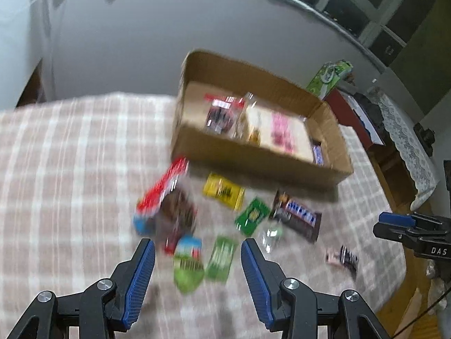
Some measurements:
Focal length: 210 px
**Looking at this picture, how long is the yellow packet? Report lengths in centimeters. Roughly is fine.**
5 cm

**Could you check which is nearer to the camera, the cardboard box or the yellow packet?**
the yellow packet

